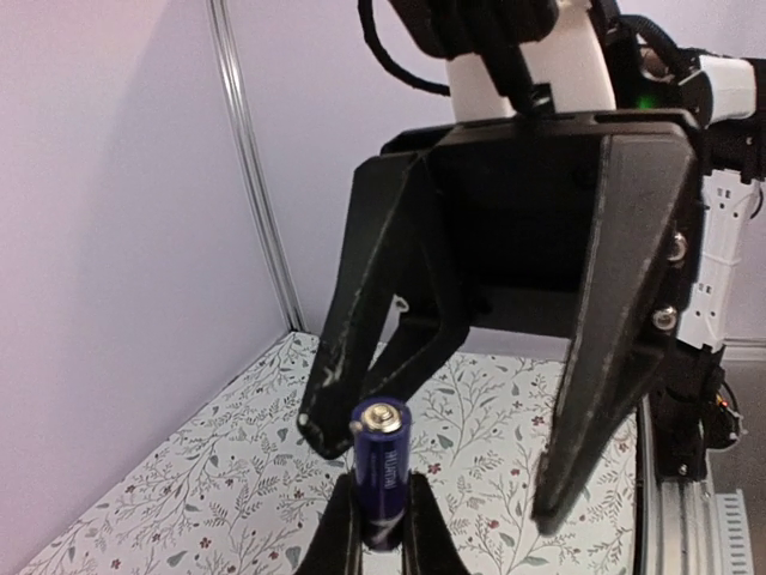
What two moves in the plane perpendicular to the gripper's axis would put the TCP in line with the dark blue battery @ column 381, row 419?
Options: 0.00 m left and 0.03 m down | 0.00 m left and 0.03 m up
0.00 m left and 0.03 m up
